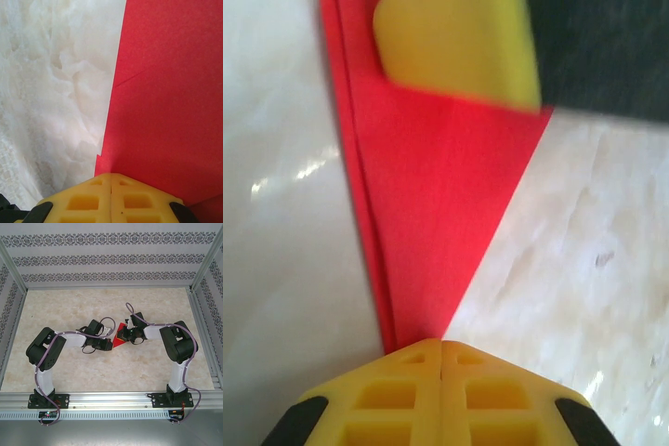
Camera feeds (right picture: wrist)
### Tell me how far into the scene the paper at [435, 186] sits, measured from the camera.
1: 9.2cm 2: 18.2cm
1

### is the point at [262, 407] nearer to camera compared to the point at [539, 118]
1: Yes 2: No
1

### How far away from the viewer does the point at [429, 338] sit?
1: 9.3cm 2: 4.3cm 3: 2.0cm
1

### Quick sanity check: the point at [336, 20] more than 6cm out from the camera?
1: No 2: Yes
2

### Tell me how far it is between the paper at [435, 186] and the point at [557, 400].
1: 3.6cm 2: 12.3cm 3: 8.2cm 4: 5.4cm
4

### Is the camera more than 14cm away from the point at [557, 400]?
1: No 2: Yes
1

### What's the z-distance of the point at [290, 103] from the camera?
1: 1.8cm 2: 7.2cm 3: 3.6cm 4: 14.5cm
2

